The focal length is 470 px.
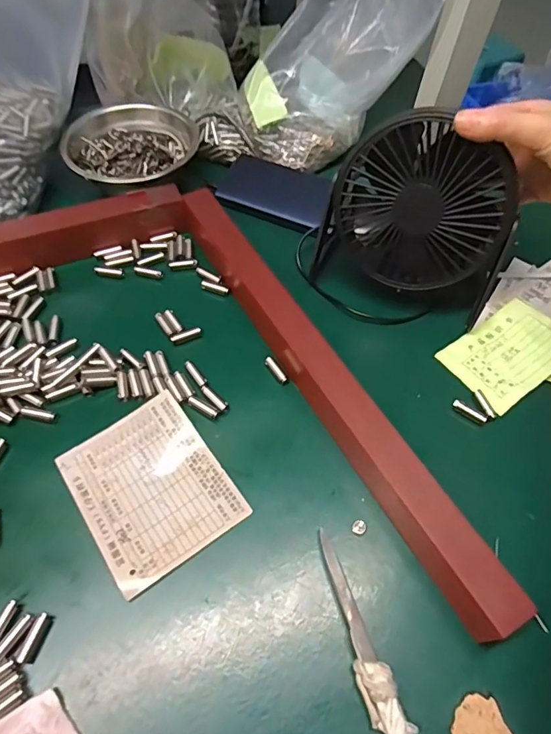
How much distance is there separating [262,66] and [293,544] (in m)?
0.458

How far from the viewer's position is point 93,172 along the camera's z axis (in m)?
0.438

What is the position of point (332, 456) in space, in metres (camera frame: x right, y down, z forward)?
(0.039, 0.062, 0.322)

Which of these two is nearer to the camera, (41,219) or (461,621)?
(461,621)

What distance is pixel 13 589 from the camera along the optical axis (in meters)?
0.270

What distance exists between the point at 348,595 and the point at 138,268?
0.312 meters

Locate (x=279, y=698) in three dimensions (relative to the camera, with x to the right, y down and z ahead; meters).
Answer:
(0.002, 0.177, 0.248)

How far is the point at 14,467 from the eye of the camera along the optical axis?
315 millimetres

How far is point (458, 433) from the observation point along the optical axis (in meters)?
0.340

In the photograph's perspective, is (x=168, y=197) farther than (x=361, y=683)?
Yes

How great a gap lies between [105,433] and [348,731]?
0.229m

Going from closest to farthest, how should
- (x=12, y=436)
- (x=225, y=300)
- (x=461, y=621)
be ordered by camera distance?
(x=461, y=621) < (x=12, y=436) < (x=225, y=300)

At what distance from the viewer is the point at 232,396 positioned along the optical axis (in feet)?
1.137

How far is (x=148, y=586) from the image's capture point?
0.902 ft

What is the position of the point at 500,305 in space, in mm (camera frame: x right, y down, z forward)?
(193, -53, 402)

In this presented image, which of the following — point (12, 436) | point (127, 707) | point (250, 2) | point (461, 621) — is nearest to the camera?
point (127, 707)

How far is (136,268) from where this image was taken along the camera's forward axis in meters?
0.418

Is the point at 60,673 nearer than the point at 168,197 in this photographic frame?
Yes

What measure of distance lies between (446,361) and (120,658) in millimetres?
299

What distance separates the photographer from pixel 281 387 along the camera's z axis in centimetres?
35.2

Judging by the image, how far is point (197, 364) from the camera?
0.364m

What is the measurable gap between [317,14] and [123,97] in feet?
0.692

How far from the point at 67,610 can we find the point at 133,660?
48 mm
